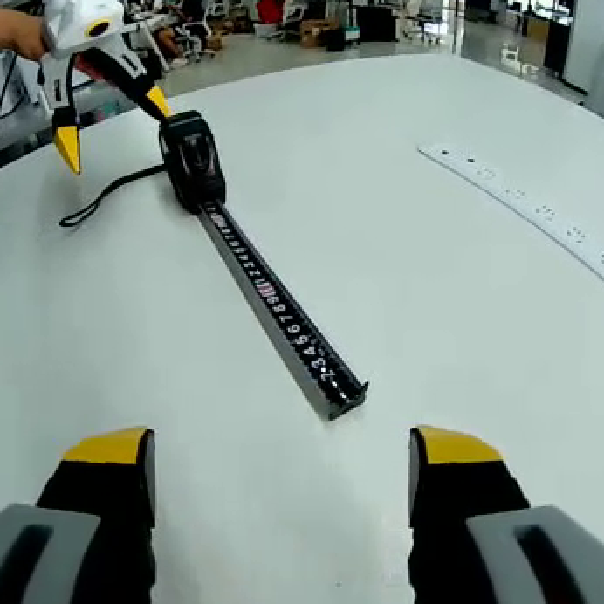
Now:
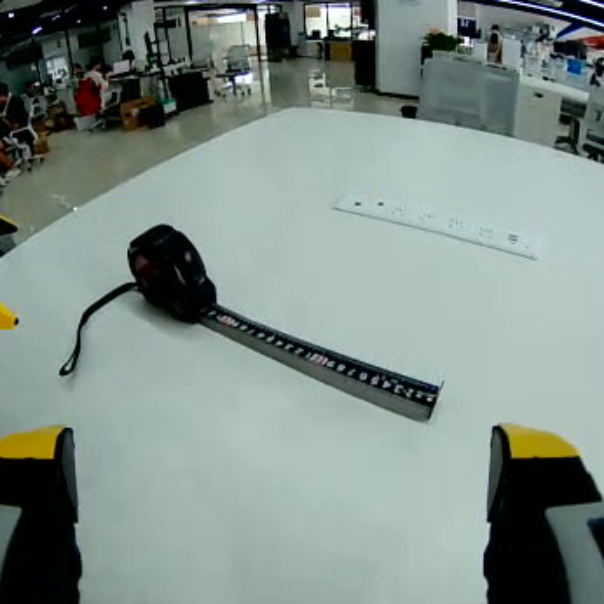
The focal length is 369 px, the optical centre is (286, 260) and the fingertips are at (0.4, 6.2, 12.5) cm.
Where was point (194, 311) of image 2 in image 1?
[196, 201]
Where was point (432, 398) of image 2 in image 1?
[349, 398]
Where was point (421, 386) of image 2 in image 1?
[344, 375]
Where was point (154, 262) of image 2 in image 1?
[169, 143]
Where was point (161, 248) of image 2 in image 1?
[175, 130]
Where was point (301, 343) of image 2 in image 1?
[263, 264]
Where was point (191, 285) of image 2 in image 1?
[195, 173]
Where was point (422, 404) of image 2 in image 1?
[332, 400]
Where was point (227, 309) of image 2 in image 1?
[226, 210]
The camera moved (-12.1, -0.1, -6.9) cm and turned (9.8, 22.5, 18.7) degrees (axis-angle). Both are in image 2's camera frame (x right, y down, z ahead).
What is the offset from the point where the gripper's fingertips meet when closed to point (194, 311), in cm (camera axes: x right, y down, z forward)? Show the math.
In image 1: (196, 201)
Lens distortion: small
Corrected for the turn = (196, 201) rotated by (-9.8, -22.5, -18.7) degrees = (12, 324)
Parallax in x = 12 - 194 = -182 px
Pixels from centre = 12 - 286 = -274 px
Depth = (focal length * move right - pixels from centre * move ahead) / parallax = (369 * (-12.1) - (-274) * (-6.9)) / (-182) = (-4464.9 - 1890.6) / (-182) = -6355.5 / (-182) = 34.9 cm
Right of the camera ~ -8.9 cm
Down from the camera ~ 5.0 cm
From the fingertips = (right, down, depth) - fingertips = (-8.9, 5.0, 34.9) - (0.4, 6.2, 12.5) = (-9.3, -1.2, 22.4) cm
Would the fingertips close on that exact spot? no
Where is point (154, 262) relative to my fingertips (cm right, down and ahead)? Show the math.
In image 1: (169, 143)
Lens distortion: small
Corrected for the turn = (169, 143) rotated by (-9.8, -22.5, -18.7) degrees = (-46, 268)
Parallax in x = -46 - 154 = -200 px
Pixels from centre = -46 - 286 = -332 px
Depth = (focal length * move right - pixels from centre * move ahead) / parallax = (369 * (-12.1) - (-332) * (-6.9)) / (-200) = (-4464.9 - 2290.8) / (-200) = -6755.7 / (-200) = 33.8 cm
Right of the camera ~ -12.7 cm
Down from the camera ~ 0.2 cm
From the fingertips = (right, down, depth) - fingertips = (-12.7, 0.2, 33.8) - (0.4, 6.2, 12.5) = (-13.1, -6.0, 21.3) cm
Would the fingertips close on that exact spot? no
